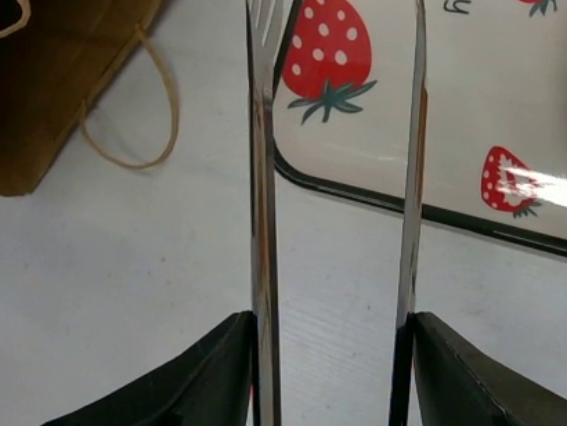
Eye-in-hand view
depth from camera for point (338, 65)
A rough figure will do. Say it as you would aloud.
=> thirty-five centimetres
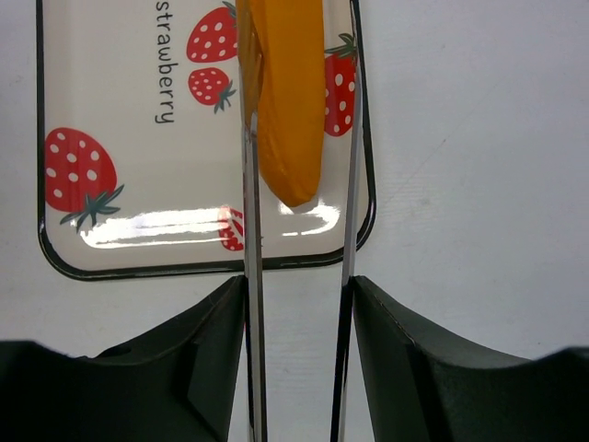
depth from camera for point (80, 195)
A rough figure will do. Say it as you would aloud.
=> thirty centimetres
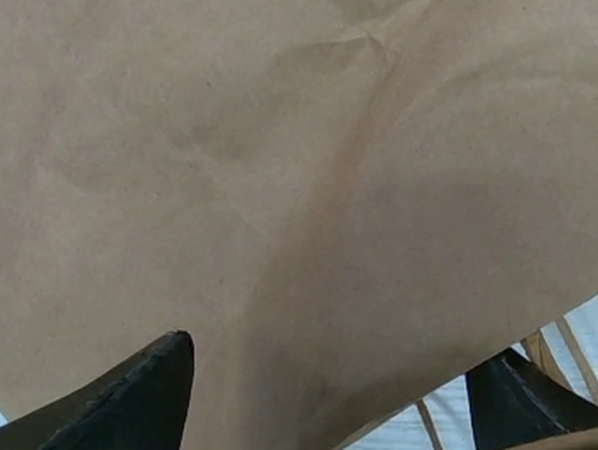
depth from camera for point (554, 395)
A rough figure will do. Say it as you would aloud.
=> ten centimetres
